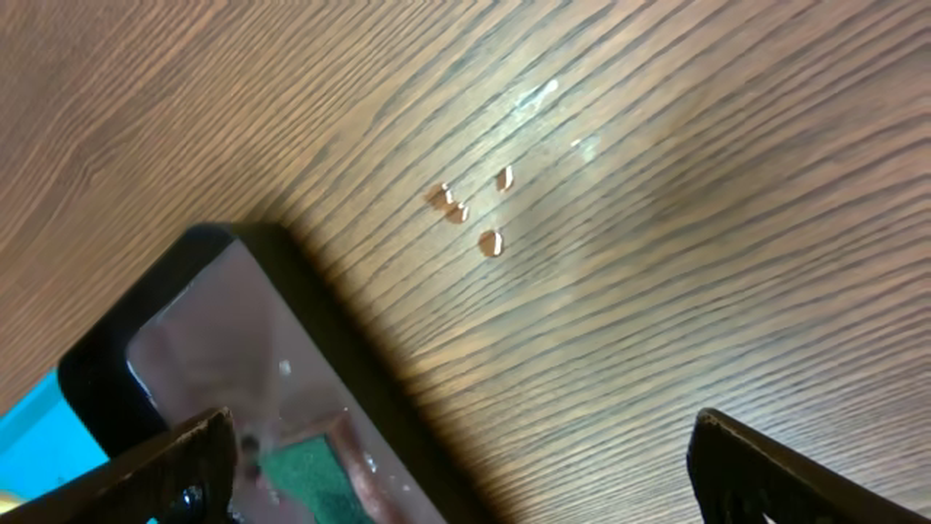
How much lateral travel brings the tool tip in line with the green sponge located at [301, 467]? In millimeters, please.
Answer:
Close to 90 millimetres to the left.
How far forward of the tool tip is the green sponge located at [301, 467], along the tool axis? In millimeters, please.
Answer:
Around 119 millimetres to go.
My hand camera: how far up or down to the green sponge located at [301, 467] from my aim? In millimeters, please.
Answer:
145 millimetres down in the tool frame.
